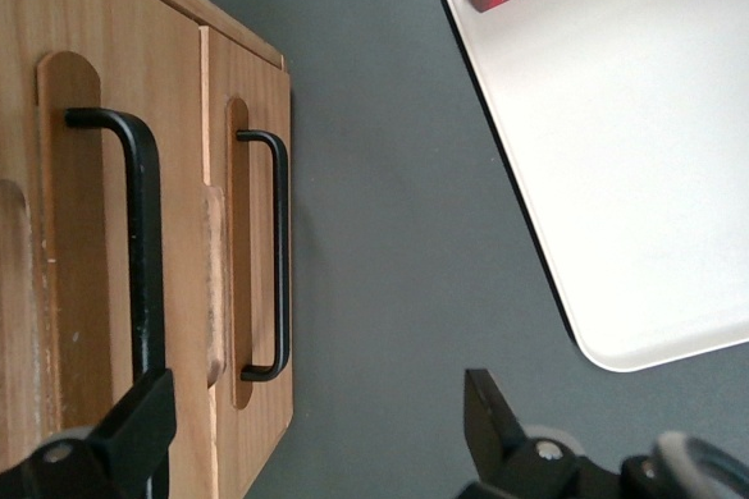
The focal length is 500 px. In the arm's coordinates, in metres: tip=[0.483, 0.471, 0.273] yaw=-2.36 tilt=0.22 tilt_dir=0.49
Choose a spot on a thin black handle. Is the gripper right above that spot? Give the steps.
Thin black handle: at (252, 374)
Spot straight below the gripper: (404, 246)
Gap right in the image ≈ -0.090 m
Gap up in the image ≈ -0.068 m
Image right, in the arm's axes = (cos(yaw), sin(yaw)) = (cos(-2.36), sin(-2.36)) = (-0.710, -0.704)
Image up, in the arm's axes = (-sin(yaw), cos(yaw)) = (0.704, -0.710)
Move = gap right × image right + gap up × image up = -0.090 × (-0.710, -0.704) + (-0.068) × (0.704, -0.710) = (0.016, 0.112) m
Goal = tip + move = (0.483, 0.471) + (0.016, 0.112) = (0.499, 0.583) m
Distance to move = √(0.016² + 0.112²) = 0.113 m
Lined up (within 0.02 m)? 0.113 ≥ 0.02, so no
